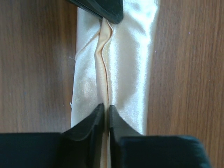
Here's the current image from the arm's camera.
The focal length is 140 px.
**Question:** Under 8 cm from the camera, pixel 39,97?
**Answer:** no

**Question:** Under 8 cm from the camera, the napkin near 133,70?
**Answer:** no

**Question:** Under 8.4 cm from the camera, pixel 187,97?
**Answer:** no

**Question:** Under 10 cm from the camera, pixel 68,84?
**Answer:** no

